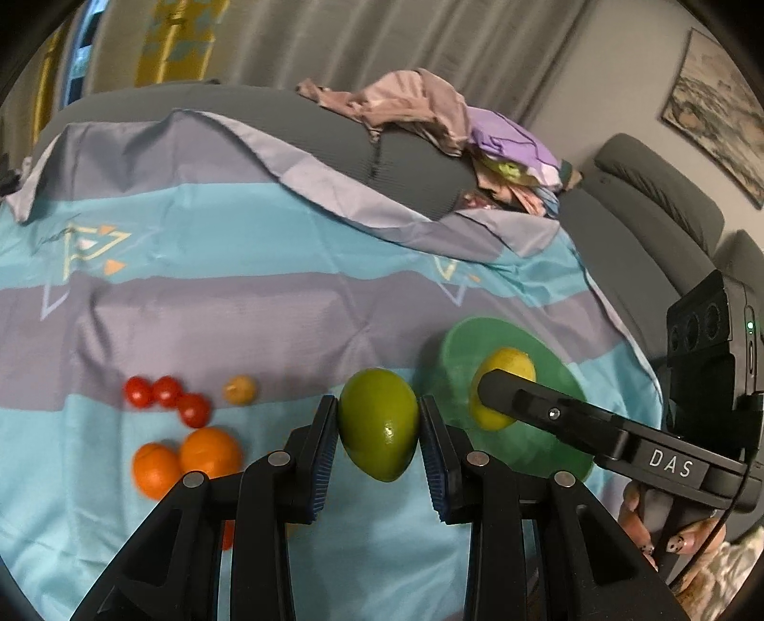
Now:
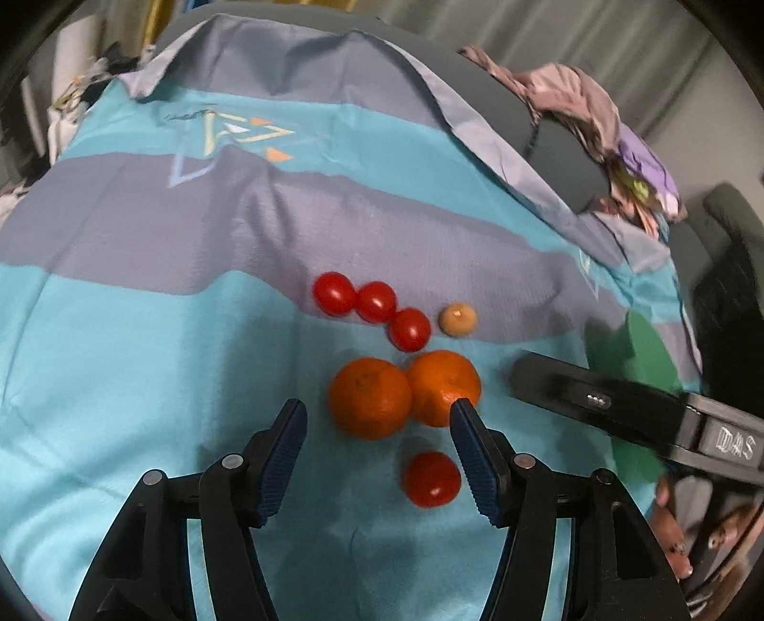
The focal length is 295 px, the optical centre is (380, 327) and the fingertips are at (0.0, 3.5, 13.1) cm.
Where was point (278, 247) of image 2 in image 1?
[99, 365]
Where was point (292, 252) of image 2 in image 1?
[111, 366]
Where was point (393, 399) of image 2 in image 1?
[158, 473]
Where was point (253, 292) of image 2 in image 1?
[83, 407]
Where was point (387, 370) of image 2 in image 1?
[154, 453]
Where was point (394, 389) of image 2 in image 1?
[158, 466]
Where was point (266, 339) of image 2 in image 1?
[96, 438]
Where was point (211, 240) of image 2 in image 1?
[64, 366]
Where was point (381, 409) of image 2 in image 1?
[152, 481]
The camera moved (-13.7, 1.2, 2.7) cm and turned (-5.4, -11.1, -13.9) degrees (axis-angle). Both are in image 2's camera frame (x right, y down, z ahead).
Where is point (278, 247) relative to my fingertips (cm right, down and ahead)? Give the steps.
Match in image 1: (99, 365)
Lens distortion: too large to triangulate
Depth ≈ 18.5 cm
Right of the camera ≈ -6.9 cm
Down from the camera ≈ -5.4 cm
Offset = (right, down, depth) - fingertips = (-6.9, -5.4, 18.5) - (0.0, 3.5, 13.1) = (-6.9, -8.9, 5.4) cm
If I closed now, would that point be between the fingertips? no
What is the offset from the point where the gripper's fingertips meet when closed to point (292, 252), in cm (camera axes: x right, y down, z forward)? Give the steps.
Match in image 1: (111, 366)
Lens distortion: too large to triangulate
Depth ≈ 19.3 cm
Right of the camera ≈ -6.1 cm
Down from the camera ≈ -5.2 cm
Offset = (right, down, depth) - fingertips = (-6.1, -5.2, 19.3) - (0.0, 3.5, 13.1) = (-6.1, -8.7, 6.2) cm
If I closed now, would that point be between the fingertips? no
